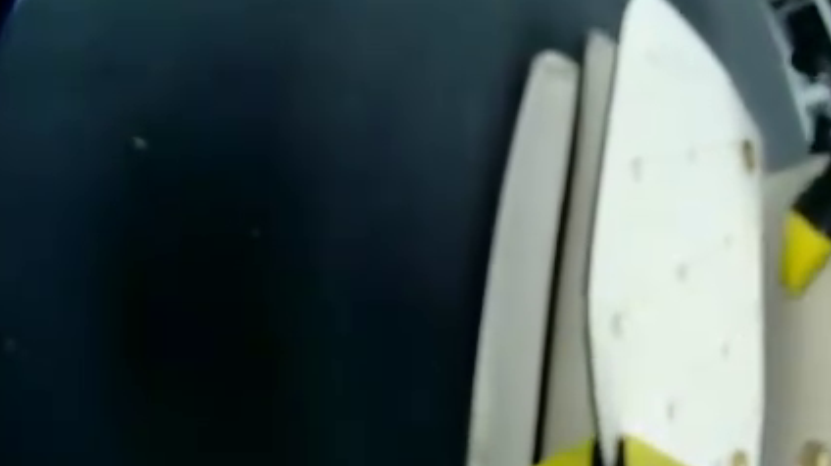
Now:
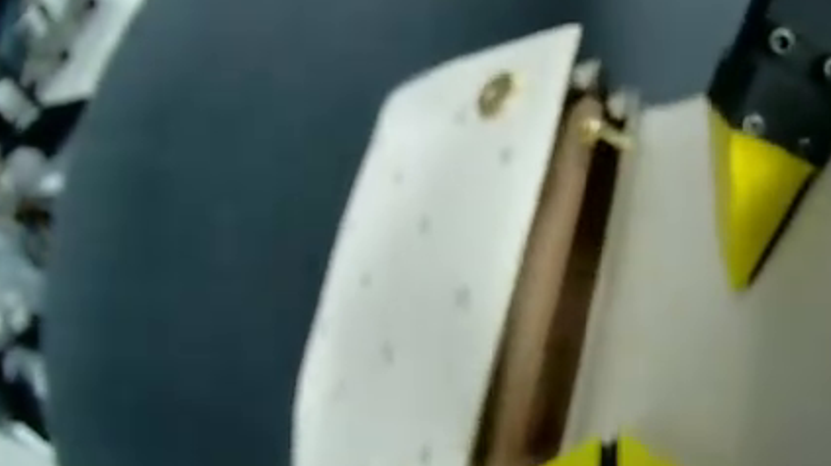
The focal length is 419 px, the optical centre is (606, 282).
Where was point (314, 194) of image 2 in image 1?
[449, 202]
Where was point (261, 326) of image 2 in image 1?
[402, 440]
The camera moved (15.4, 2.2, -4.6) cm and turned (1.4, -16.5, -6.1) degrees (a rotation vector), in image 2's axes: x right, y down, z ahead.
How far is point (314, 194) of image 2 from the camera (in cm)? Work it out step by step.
Match in image 1: (449, 202)
Lens distortion: too large to triangulate
Depth by eye ≈ 19.1 cm
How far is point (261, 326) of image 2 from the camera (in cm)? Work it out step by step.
Match in image 1: (402, 440)
Lens distortion: too large to triangulate
Depth by eye ≈ 17.0 cm
